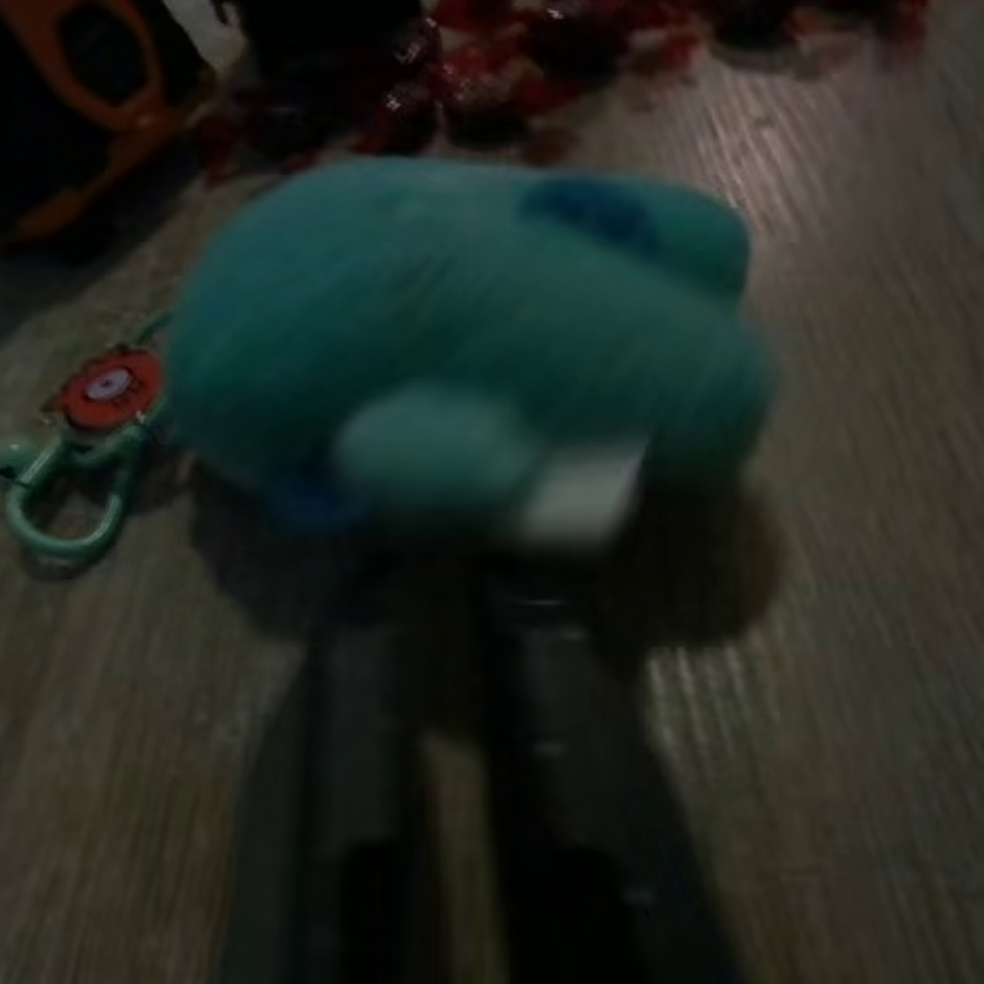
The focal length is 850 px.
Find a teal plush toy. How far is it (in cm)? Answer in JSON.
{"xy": [414, 340], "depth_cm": 10.4}
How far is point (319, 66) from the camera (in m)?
0.25
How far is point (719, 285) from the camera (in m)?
0.12
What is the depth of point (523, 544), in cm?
9.8
